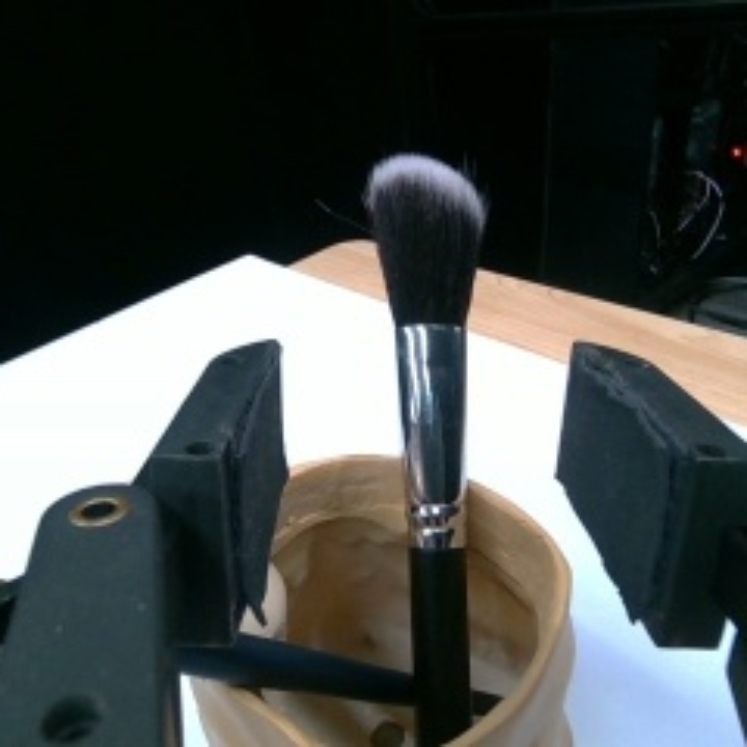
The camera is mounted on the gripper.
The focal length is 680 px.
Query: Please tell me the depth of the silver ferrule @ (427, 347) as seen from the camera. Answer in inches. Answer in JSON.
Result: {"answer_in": 4.6}
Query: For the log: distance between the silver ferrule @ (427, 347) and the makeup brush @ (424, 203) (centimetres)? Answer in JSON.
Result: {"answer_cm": 2.6}
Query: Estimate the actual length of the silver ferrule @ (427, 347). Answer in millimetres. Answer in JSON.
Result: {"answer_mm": 42}
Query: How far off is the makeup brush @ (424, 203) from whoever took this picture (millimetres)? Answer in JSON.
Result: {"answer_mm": 102}
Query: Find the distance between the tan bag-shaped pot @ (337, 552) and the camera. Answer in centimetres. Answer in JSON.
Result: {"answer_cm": 16.7}
